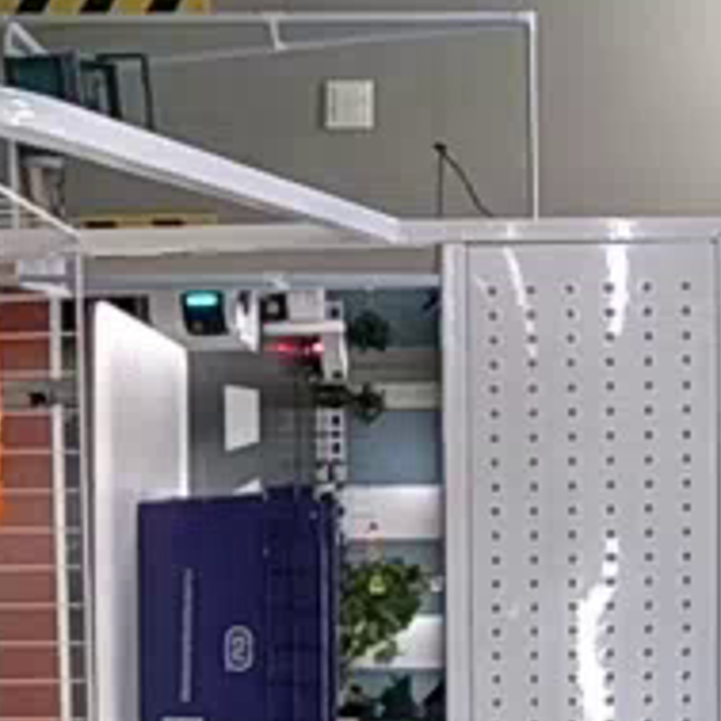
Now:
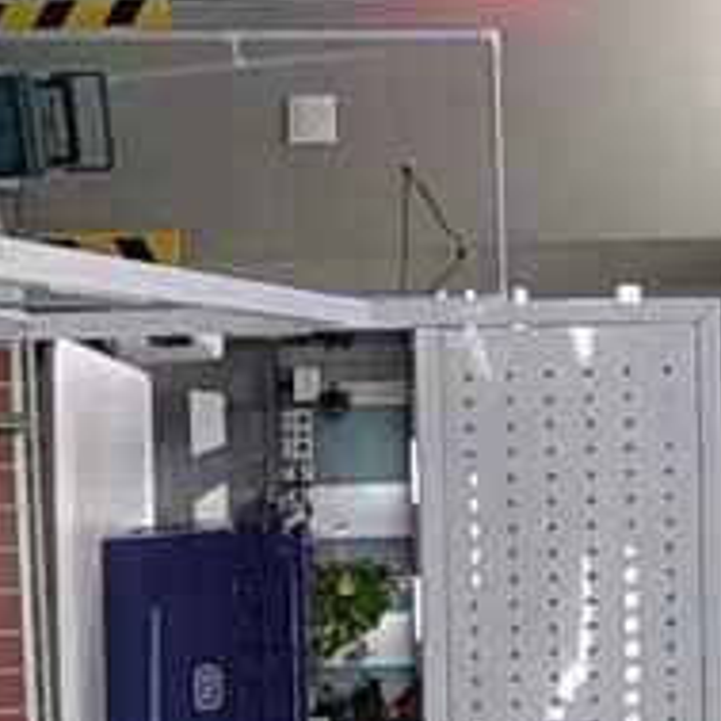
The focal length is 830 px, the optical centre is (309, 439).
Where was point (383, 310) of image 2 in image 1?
[413, 228]
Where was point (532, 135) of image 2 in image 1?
[568, 120]
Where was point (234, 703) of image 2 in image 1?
[264, 665]
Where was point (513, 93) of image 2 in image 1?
[549, 78]
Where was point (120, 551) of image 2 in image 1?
[154, 514]
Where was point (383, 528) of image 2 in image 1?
[414, 530]
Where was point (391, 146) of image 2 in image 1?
[426, 131]
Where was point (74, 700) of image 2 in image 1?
[107, 654]
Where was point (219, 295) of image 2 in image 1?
[257, 188]
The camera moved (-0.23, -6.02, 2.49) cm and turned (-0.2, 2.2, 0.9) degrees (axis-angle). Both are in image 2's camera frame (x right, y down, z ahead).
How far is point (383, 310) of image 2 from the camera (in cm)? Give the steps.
In image 1: (413, 228)
Lens distortion: small
Without the rotation = (413, 228) rotated by (0.2, -2.2, -0.9) degrees = (378, 224)
Disparity in y = 224 - 310 = -86 px
Pixels from centre = 224 - 439 = -215 px
Depth = (focal length · move down - pixels from centre · move ahead) / disparity = (830 · (-6.02) - (-215) · 2.49) / (-86) = (-4996.6 - (-535.35)) / (-86) = -4461.25 / (-86) = 51.9 cm
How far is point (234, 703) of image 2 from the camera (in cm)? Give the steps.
In image 1: (264, 665)
Lens distortion: small
Without the rotation = (264, 665) rotated by (0.2, -2.2, -0.9) degrees = (236, 663)
Disparity in y = 663 - 703 = -40 px
Pixels from centre = 663 - 439 = 224 px
Depth = (focal length · move down - pixels from centre · move ahead) / disparity = (830 · (-6.02) - 224 · 2.49) / (-40) = (-4996.6 - 557.76) / (-40) = -5554.36 / (-40) = 138.9 cm
